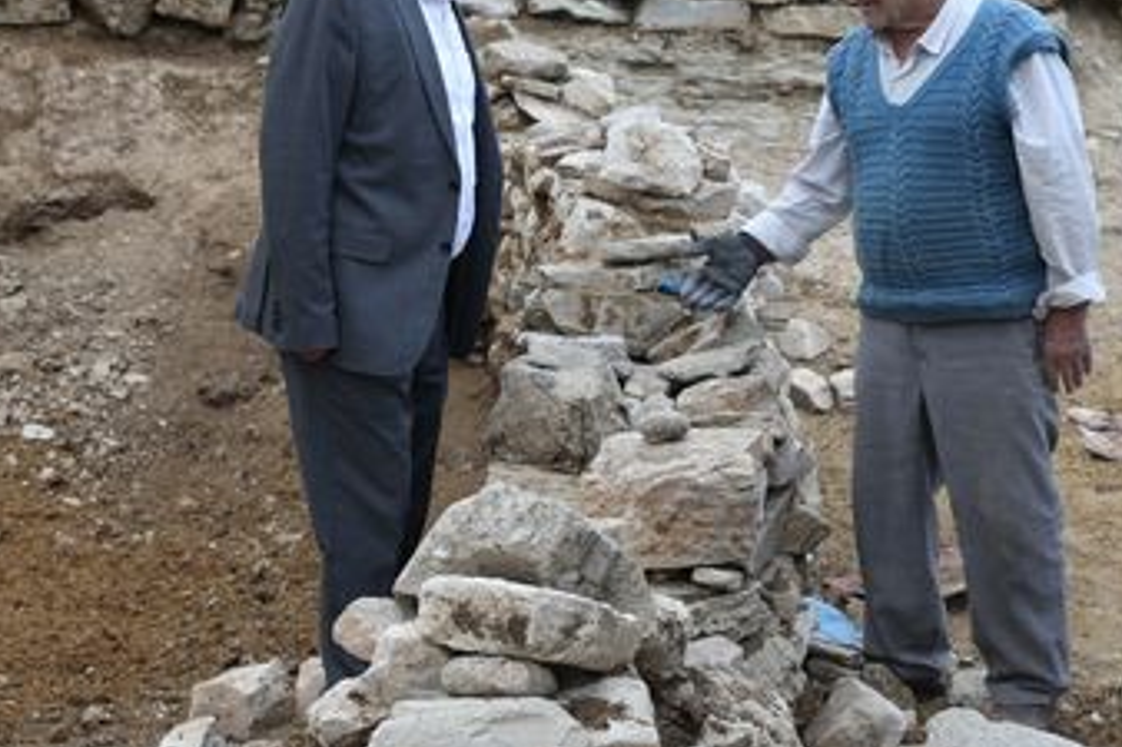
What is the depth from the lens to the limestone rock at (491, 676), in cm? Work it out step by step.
Edges: (438, 675), (556, 678)
True size parallel to the image plane ≈ 17.6 cm
Size in pixels = √((556 − 438)² + (678 − 675)²) = 118 px
Focal length ≈ 2240 px
Distance from the camera = focal length × true size / size in pixels = 2240 × 17.6 / 118 = 334.1 cm
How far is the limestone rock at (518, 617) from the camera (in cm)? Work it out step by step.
Edges: (415, 607), (643, 639)
True size parallel to the image plane ≈ 34.7 cm
Size in pixels = √((643 − 415)² + (639 − 607)²) = 230 px
Distance from the camera = focal length × true size / size in pixels = 2240 × 34.7 / 230 = 337.9 cm
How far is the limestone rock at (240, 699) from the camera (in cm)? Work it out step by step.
Edges: (187, 713), (295, 692)
True size parallel to the image plane ≈ 20.8 cm
Size in pixels = √((295 − 187)² + (713 − 692)²) = 110 px
Distance from the camera = focal length × true size / size in pixels = 2240 × 20.8 / 110 = 423.6 cm
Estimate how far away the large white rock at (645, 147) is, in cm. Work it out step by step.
Edges: (599, 168), (705, 168)
True size parallel to the image plane ≈ 31.5 cm
Size in pixels = 705 − 599 = 106 px
Distance from the camera = focal length × true size / size in pixels = 2240 × 31.5 / 106 = 665.7 cm
